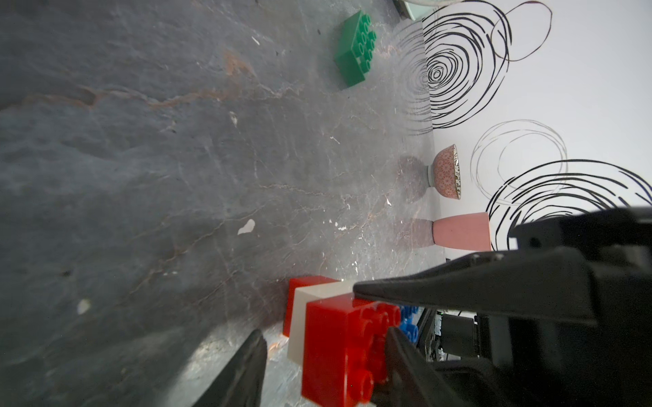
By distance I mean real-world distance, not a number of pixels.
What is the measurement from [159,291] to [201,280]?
0.053ft

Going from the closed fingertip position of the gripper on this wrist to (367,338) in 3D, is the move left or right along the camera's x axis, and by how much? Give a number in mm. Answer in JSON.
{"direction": "right", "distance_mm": 17}

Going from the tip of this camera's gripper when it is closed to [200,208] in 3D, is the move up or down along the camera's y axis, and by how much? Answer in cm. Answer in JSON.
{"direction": "up", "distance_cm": 4.9}

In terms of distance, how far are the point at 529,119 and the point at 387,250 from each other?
567 mm

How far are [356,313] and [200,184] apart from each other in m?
0.085

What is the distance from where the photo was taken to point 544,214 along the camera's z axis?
0.556 m

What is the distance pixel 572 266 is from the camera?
0.231 feet

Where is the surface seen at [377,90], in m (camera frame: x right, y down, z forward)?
(0.071, -0.143, 0.300)

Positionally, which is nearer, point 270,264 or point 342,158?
point 270,264

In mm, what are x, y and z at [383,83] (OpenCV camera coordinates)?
(86, -164, 325)

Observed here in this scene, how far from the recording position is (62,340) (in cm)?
6.7

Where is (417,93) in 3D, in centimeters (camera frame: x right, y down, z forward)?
(21.2, -23.7, 51.2)

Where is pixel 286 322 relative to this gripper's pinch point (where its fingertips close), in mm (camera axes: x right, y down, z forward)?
(-22, 15, 41)

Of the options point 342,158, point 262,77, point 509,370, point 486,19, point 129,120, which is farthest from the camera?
point 486,19

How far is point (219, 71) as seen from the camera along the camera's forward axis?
0.115 meters

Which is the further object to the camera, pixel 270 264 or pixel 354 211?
pixel 354 211

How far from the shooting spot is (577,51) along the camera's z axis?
1.661 feet

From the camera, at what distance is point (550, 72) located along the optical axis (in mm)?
533

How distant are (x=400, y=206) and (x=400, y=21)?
0.343m

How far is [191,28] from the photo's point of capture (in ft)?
0.347

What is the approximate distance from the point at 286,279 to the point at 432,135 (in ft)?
2.105

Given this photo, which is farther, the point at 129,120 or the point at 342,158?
the point at 342,158

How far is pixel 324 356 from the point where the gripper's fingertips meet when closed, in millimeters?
11

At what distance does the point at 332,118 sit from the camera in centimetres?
20.2

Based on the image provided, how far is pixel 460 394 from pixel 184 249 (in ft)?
0.471

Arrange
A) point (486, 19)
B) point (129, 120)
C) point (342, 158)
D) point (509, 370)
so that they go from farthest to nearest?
point (486, 19)
point (342, 158)
point (509, 370)
point (129, 120)

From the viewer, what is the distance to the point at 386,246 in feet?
0.925
